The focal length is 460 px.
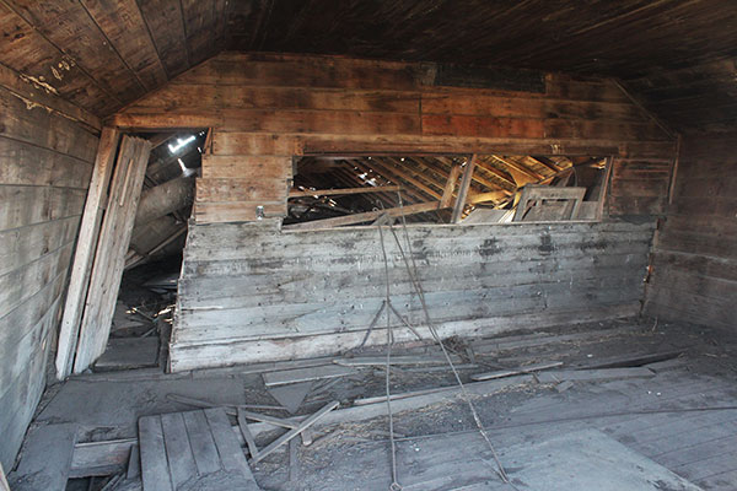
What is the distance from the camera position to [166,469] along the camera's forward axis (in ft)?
8.33

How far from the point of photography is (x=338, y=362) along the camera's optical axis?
399 centimetres

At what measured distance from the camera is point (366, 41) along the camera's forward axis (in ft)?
11.5

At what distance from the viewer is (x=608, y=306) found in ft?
17.1

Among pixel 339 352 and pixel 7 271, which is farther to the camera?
pixel 339 352

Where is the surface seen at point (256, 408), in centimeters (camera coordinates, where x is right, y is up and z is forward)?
(-80, -115, 329)

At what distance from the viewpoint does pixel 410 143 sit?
13.6ft

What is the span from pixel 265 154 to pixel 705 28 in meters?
3.26

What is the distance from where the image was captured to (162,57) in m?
2.76

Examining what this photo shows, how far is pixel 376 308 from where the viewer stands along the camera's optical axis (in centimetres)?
426

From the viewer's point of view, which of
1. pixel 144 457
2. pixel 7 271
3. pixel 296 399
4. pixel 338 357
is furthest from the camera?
pixel 338 357

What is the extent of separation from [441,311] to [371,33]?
2542 mm

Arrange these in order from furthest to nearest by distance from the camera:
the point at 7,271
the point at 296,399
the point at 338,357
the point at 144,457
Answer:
the point at 338,357, the point at 296,399, the point at 144,457, the point at 7,271

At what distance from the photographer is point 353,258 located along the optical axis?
4.14m

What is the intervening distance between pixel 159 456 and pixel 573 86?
474cm

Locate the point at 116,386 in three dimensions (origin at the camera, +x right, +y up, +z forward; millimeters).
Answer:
(-1882, -1048, 3463)

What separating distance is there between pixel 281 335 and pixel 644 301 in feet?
13.7

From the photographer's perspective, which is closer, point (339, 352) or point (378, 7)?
point (378, 7)

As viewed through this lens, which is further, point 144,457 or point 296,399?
point 296,399

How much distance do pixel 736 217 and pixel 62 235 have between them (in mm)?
5907

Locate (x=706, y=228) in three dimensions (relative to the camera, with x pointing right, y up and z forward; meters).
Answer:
(3.62, 0.18, 4.97)

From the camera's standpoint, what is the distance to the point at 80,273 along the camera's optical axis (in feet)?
11.0

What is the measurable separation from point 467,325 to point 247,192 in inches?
97.1
